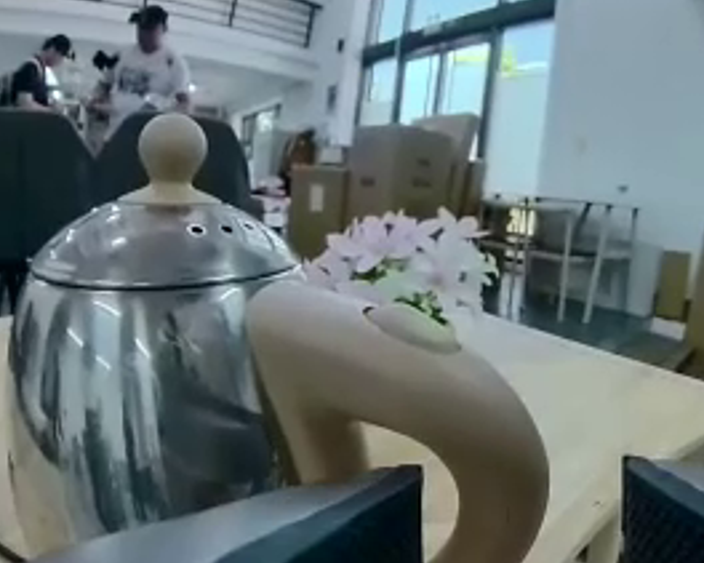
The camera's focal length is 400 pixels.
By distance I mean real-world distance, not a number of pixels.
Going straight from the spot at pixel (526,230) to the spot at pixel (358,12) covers 445.1 cm.
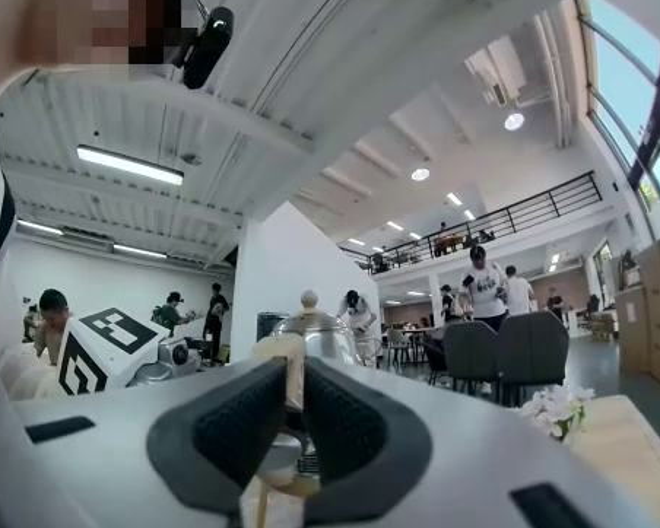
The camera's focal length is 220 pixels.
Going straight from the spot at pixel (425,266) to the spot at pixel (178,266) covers 704.8 cm.
